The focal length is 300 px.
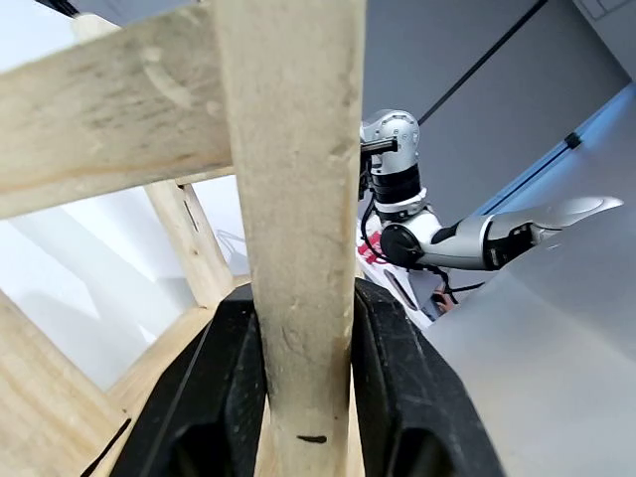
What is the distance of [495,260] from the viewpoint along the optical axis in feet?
1.204

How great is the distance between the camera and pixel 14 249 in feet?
0.624

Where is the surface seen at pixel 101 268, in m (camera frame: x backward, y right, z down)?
(-0.232, -0.166, 0.006)

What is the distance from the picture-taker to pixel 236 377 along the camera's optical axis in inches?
2.25

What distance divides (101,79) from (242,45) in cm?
3.5

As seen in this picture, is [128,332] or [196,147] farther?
[128,332]

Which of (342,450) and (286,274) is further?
(342,450)

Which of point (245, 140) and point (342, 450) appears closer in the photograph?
point (245, 140)

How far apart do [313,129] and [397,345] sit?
0.045 metres

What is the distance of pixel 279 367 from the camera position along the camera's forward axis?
7.4 cm

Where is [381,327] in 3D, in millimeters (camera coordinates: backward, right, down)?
(-65, 14, 15)

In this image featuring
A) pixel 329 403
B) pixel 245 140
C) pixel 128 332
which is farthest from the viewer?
pixel 128 332

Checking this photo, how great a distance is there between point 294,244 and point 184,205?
0.201 m

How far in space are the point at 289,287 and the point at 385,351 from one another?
0.077 ft

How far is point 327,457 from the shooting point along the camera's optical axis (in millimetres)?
90

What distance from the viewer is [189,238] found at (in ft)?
0.774

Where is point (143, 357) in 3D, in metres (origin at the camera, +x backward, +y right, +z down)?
(-0.210, -0.121, 0.067)

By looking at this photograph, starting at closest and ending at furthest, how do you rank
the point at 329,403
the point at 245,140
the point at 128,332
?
the point at 245,140 → the point at 329,403 → the point at 128,332

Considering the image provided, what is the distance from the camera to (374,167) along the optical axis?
398 millimetres

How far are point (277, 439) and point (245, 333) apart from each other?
0.147ft

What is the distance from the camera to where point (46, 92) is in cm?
6.5

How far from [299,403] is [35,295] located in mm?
197

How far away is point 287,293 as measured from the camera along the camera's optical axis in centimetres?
6.5
